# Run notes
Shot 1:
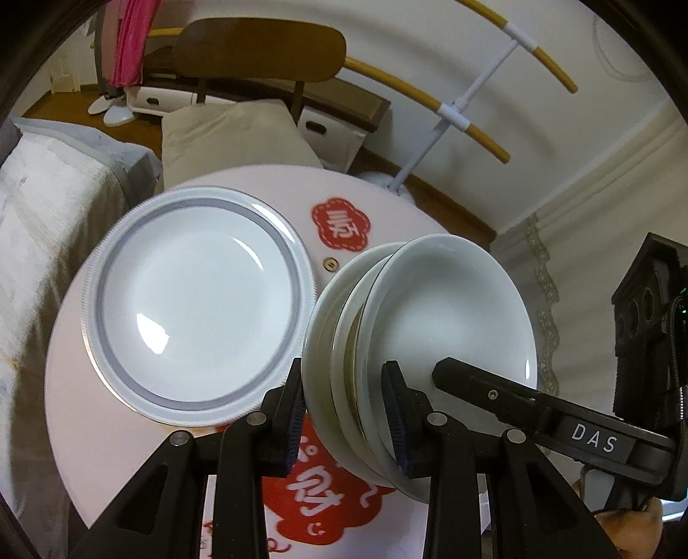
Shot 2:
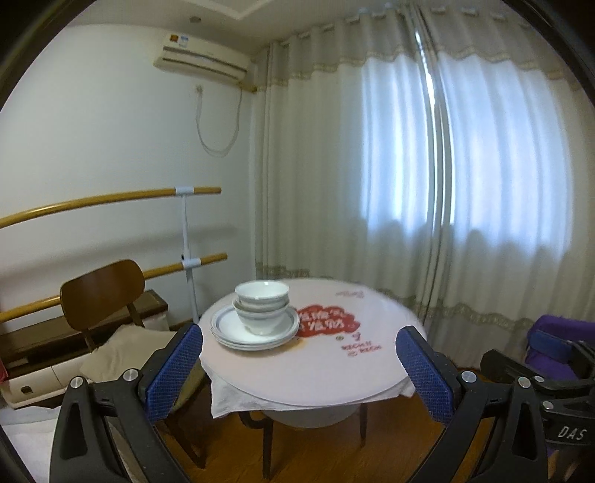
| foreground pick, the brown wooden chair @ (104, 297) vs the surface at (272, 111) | brown wooden chair @ (104, 297) |
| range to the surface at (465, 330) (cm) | 103 |
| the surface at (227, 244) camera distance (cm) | 193 |
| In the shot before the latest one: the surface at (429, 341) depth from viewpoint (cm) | 16 |
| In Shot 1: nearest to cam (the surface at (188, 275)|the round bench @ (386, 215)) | surface at (188, 275) |
